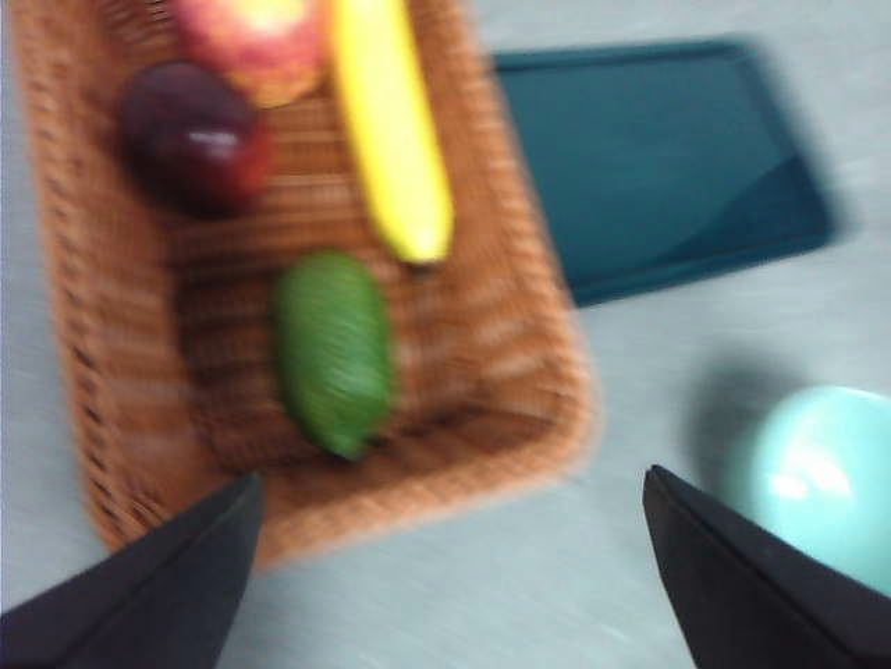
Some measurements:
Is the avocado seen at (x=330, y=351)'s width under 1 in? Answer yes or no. No.
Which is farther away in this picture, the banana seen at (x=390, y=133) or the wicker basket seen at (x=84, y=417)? The banana.
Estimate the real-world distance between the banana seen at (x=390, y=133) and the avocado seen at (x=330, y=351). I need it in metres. About 0.114 m.
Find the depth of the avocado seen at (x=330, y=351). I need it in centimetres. About 25.4 cm.
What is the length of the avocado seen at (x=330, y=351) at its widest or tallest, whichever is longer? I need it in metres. About 0.088 m.
